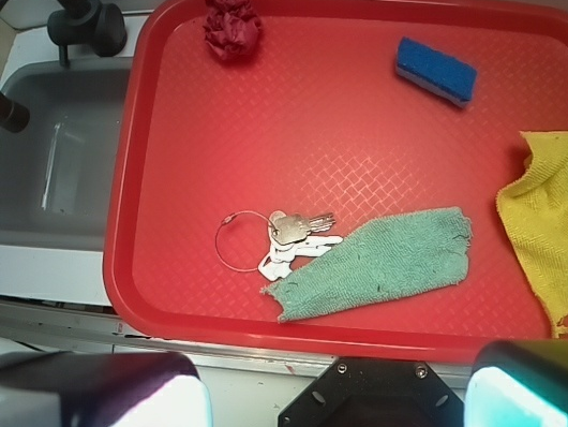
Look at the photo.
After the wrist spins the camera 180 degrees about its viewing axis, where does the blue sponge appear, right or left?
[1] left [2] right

1

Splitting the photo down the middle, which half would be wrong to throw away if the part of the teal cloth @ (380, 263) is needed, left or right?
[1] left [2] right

2

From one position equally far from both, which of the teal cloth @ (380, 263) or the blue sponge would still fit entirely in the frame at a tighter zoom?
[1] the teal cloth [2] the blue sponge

2

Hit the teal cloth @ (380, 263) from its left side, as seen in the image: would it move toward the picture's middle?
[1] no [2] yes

1

